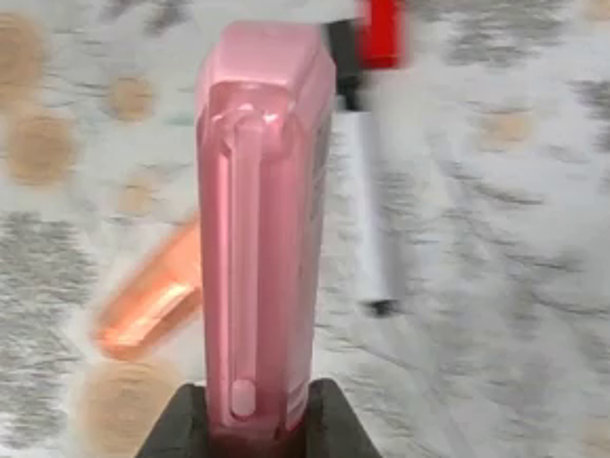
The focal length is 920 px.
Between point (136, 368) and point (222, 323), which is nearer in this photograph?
point (222, 323)

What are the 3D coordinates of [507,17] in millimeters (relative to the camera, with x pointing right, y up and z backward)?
(71, 74, -330)

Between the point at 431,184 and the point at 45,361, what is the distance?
0.150 meters

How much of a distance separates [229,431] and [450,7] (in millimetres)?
252

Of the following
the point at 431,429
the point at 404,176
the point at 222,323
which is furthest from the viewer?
the point at 404,176

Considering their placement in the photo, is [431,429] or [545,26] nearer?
[431,429]

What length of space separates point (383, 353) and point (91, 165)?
0.127 metres

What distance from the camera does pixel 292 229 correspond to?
0.098 meters

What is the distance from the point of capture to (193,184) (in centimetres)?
32.9

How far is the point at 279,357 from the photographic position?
0.106 meters

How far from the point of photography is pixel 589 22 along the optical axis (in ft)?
1.071

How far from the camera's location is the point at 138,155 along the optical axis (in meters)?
0.334

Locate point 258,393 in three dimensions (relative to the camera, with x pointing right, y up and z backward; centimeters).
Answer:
(-0.6, -2.0, -10.9)

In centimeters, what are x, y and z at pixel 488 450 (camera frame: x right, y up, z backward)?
(5.9, -7.2, -29.6)

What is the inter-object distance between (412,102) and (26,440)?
181 mm

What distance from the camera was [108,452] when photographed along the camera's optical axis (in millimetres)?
310

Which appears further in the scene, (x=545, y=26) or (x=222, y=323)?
(x=545, y=26)

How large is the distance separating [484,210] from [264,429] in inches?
8.50

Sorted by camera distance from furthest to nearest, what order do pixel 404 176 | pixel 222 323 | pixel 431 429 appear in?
pixel 404 176 > pixel 431 429 > pixel 222 323

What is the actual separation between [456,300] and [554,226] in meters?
0.041

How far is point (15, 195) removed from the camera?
0.336m

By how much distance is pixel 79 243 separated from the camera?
32.9cm

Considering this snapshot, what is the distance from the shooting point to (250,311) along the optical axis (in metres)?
0.102
